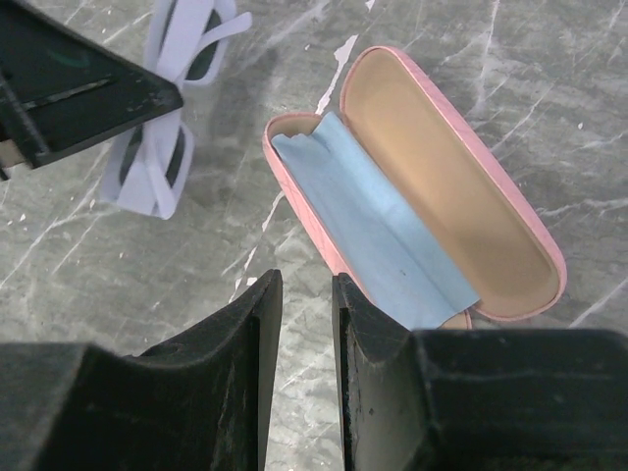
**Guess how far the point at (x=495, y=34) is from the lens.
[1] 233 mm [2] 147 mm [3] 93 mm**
[1]

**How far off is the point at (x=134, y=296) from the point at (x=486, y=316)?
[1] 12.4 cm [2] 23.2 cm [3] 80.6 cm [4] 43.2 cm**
[2]

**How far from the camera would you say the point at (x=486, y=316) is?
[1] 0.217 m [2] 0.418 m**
[1]

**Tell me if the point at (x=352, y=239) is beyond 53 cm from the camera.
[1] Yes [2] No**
[2]

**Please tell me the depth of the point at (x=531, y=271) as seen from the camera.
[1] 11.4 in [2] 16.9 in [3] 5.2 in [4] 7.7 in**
[4]

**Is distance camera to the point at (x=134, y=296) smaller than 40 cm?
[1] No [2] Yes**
[2]

